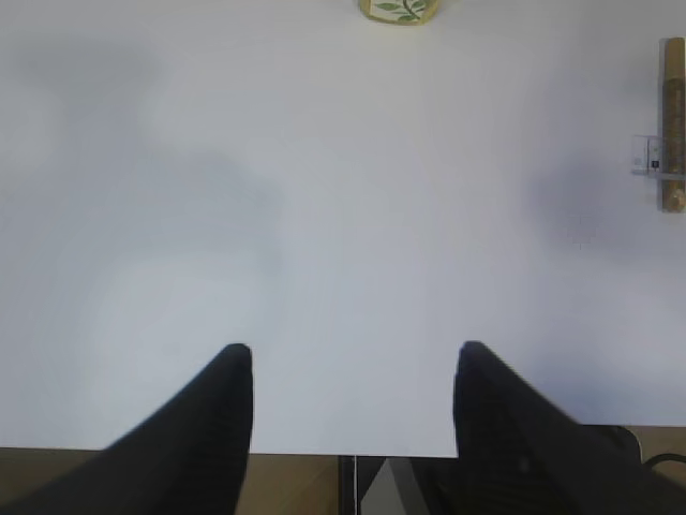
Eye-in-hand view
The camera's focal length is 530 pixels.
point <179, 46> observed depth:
393 millimetres
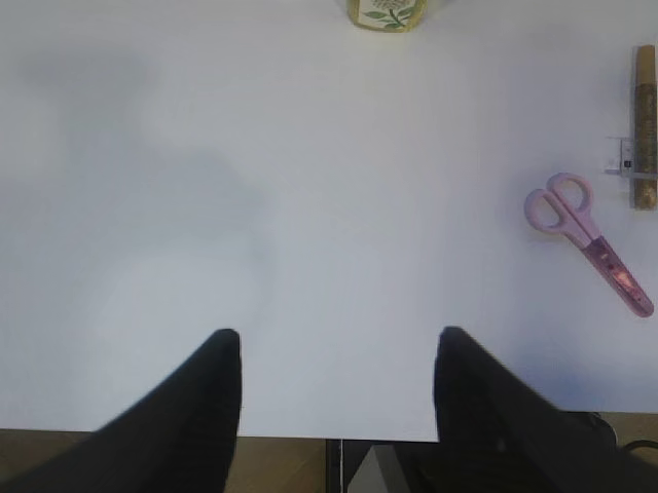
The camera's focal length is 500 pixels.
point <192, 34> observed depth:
402 millimetres
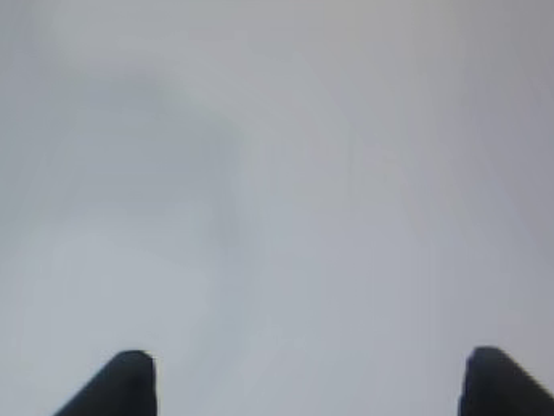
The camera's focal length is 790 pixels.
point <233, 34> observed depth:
393 millimetres
